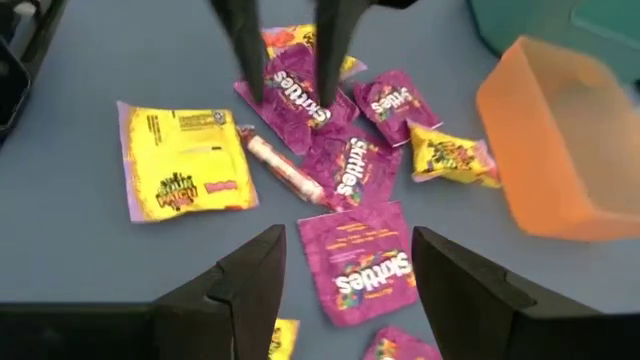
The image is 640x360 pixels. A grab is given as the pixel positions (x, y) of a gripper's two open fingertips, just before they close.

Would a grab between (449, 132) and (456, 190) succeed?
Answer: Yes

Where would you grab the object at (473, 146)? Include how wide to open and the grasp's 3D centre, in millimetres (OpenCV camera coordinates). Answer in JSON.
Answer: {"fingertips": [[449, 132], [450, 191]], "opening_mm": 63, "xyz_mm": [112, -18, 283]}

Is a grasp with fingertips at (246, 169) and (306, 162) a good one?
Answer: No

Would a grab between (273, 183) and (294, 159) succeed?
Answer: Yes

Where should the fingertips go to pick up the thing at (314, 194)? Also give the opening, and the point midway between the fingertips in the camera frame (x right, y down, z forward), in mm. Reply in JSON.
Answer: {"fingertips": [[268, 186], [297, 155]], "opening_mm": 35, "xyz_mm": [-27, -8, 234]}

